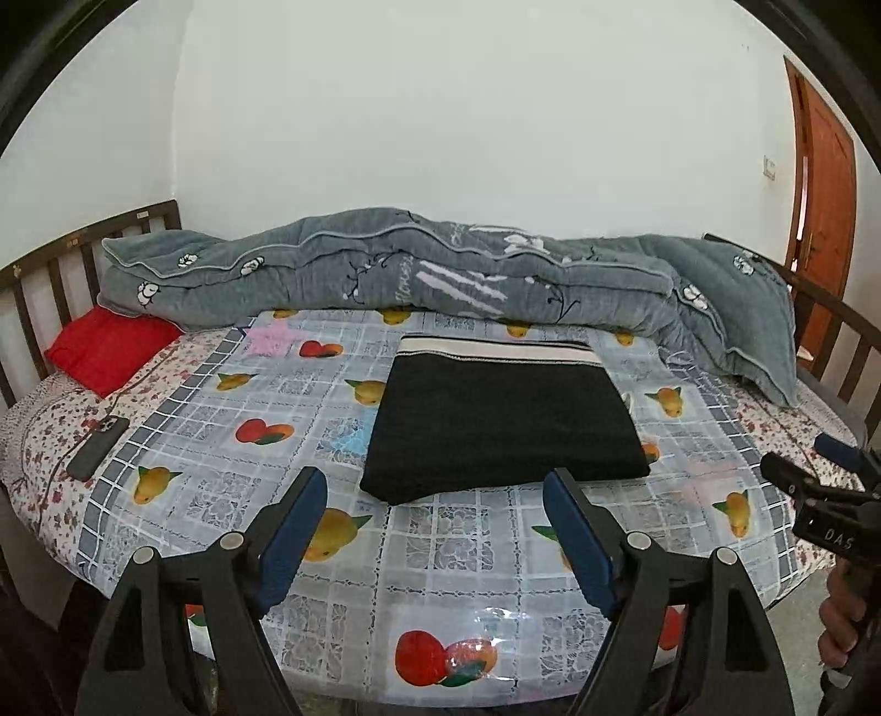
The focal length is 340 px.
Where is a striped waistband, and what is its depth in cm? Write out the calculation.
Pixel: (500, 350)
Opposite edges: (399, 345), (597, 355)
Apparent span = √((597 - 399)² + (355 - 345)²) = 198 px
Actual span ≈ 31.5 cm
Distance = focal length · actual span / apparent span = 340 · 31.5 / 198 = 54.1 cm
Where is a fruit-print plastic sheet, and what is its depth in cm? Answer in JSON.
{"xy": [467, 562], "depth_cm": 27.0}
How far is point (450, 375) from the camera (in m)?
0.466
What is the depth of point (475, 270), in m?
0.638
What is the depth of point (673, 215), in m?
0.785
